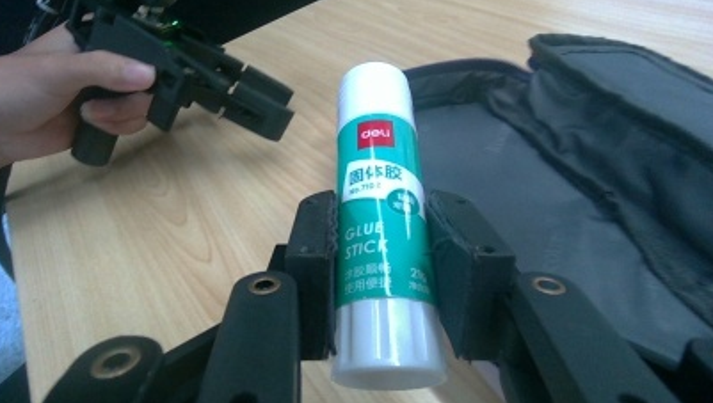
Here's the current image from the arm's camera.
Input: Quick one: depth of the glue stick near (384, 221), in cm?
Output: ~9.1cm
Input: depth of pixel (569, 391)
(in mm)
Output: ~50mm
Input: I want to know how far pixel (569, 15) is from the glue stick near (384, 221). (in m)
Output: ~0.361m
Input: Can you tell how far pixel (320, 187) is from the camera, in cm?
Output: ~24.5cm
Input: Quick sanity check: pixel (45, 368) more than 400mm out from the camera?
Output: no
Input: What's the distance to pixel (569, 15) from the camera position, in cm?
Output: ~34.8cm
